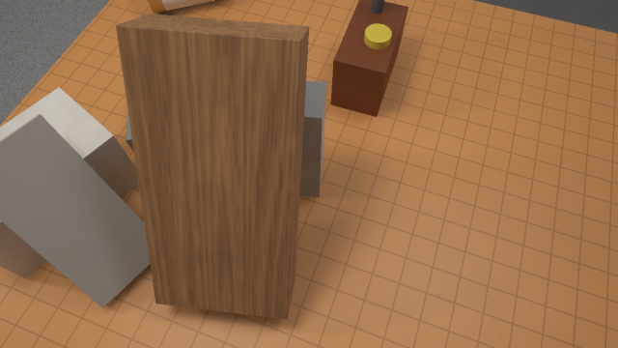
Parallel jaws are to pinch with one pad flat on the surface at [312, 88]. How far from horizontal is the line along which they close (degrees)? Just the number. 90
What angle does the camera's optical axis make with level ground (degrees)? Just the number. 61
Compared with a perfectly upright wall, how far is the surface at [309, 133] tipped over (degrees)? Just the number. 0
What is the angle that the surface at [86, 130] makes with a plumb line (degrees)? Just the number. 90
